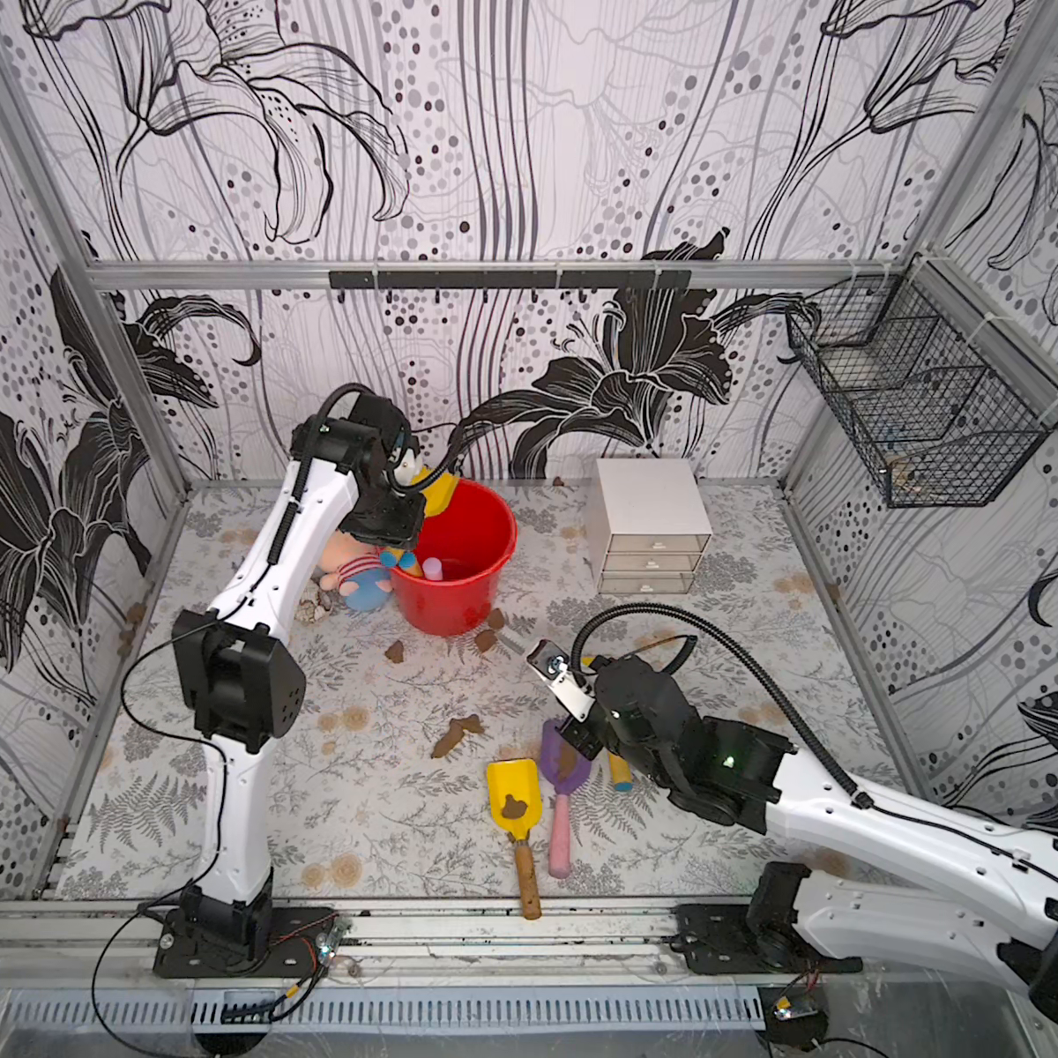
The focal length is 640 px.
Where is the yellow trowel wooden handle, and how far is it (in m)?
(515, 786), 0.863 m
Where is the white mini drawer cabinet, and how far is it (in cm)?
(651, 528), 97.3 cm
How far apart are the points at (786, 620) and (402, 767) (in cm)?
65.4
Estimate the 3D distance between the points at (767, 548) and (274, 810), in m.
0.906
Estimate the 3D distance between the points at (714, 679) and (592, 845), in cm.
31.7
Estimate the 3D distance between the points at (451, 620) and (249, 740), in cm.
47.4
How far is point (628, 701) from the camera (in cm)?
56.2
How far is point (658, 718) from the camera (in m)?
0.556
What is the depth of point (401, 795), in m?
0.869
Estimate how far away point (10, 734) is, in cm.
81.8
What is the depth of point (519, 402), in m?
1.133
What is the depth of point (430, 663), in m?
0.993
